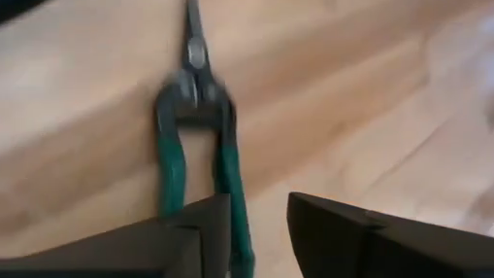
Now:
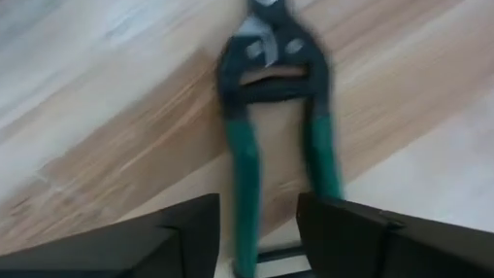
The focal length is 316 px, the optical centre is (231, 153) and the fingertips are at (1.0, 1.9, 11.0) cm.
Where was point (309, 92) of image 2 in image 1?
[219, 129]
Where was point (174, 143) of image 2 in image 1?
[109, 156]
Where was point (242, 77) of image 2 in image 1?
[175, 108]
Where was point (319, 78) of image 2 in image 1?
[227, 120]
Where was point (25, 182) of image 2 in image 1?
out of view
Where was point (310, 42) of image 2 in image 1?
[221, 94]
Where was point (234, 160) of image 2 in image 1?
[161, 173]
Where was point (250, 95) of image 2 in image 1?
[179, 124]
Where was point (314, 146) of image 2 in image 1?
[225, 170]
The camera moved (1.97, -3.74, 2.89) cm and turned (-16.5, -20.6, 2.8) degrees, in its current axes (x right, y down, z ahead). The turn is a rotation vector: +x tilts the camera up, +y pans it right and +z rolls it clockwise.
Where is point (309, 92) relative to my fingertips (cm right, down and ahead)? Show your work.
Same point in image 1: (219, 129)
Lens distortion: small
Without the rotation = (219, 129) rotated by (16.5, 20.6, -2.8) degrees = (337, 25)
Shift in y = 25 - 92 = -67 px
Pixels from centre = 25 - 153 = -128 px
Depth = (focal length * move down - pixels from centre * move ahead) / shift = (316 * (-3.74) - (-128) * 2.89) / (-67) = (-1181.84 - (-369.92)) / (-67) = -811.92 / (-67) = 12.1 cm
Right of the camera = (x - centre x) * depth / focal length = (309 - 231) * 12.1 / 316 = 3.0 cm
Down from the camera = (y - centre y) * depth / focal length = (92 - 153) * 12.1 / 316 = -2.3 cm
Offset = (right, down, depth) - fingertips = (3.0, -2.3, 12.1) - (1.0, 1.9, 11.0) = (2.0, -4.2, 1.1) cm
Between the fingers? no
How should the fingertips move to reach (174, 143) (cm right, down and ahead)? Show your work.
Same point in image 1: (109, 156)
Lens distortion: small
Without the rotation = (109, 156) rotated by (16.5, 20.6, -2.8) degrees = (225, 68)
Shift in y = 68 - 143 = -75 px
Pixels from centre = 68 - 153 = -85 px
Depth = (focal length * move down - pixels from centre * move ahead) / shift = (316 * (-3.74) - (-85) * 2.89) / (-75) = (-1181.84 - (-245.65)) / (-75) = -936.19 / (-75) = 12.5 cm
Right of the camera = (x - centre x) * depth / focal length = (174 - 231) * 12.5 / 316 = -2.3 cm
Down from the camera = (y - centre y) * depth / focal length = (143 - 153) * 12.5 / 316 = -0.4 cm
Offset = (right, down, depth) - fingertips = (-2.3, -0.4, 12.5) - (1.0, 1.9, 11.0) = (-3.3, -2.3, 1.5) cm
Between the fingers? no
